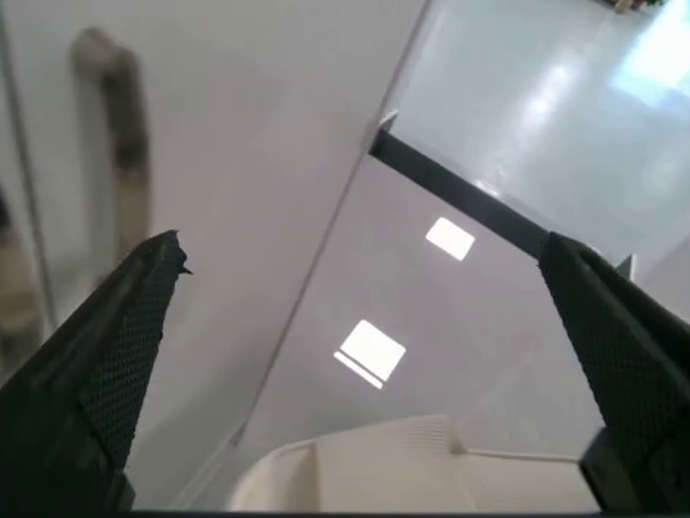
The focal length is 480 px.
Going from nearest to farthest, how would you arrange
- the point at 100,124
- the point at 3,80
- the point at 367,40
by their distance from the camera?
the point at 3,80 → the point at 100,124 → the point at 367,40

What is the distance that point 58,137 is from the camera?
162mm

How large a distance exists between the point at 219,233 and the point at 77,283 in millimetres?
116

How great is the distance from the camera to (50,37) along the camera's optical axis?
0.474 feet

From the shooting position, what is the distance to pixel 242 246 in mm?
355

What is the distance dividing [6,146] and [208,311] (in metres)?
0.22

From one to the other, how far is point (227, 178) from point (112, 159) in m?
0.10

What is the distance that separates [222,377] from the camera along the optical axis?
0.48 meters

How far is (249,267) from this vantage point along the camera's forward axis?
1.287 ft

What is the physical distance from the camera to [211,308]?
35.9cm

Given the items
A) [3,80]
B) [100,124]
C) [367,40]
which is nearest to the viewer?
[3,80]

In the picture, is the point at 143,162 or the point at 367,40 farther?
the point at 367,40

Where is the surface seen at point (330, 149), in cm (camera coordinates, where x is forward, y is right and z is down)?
(40.7, -1.4, -9.3)

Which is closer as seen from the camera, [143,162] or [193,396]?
[143,162]

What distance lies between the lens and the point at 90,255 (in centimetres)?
20.3

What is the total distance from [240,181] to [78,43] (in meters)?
0.15

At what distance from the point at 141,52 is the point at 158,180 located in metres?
0.06

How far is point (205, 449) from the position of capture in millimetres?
568

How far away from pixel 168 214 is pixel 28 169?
0.299 feet

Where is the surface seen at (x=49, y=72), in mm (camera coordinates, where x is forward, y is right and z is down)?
(148, -94, -59)

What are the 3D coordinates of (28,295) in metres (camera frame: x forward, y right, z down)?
(0.172, -0.118, 0.013)

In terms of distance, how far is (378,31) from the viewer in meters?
0.35
